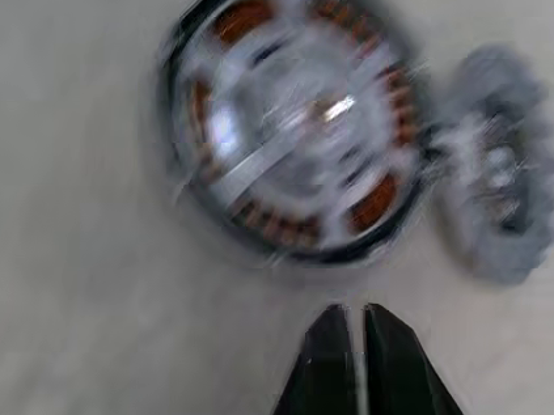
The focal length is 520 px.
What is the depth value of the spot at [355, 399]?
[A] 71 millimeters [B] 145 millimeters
[A] 71 millimeters
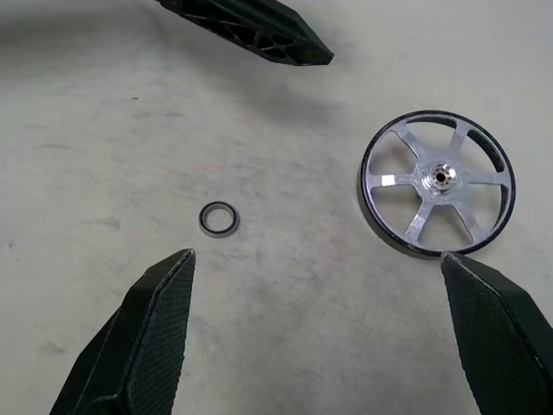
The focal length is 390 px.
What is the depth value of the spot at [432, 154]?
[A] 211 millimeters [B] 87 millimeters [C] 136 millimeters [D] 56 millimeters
[A] 211 millimeters
